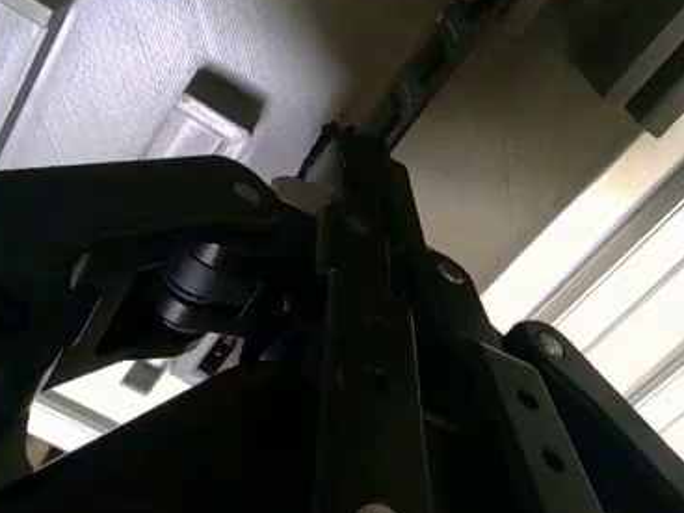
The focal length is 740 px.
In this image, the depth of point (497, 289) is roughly 7.8 inches.
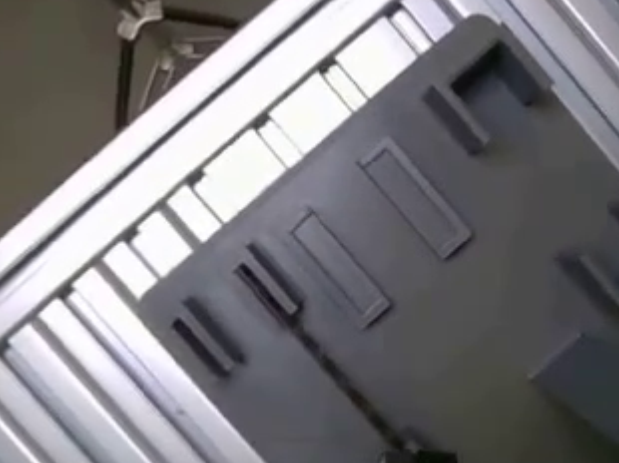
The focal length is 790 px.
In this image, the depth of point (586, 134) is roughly 13.8 inches.
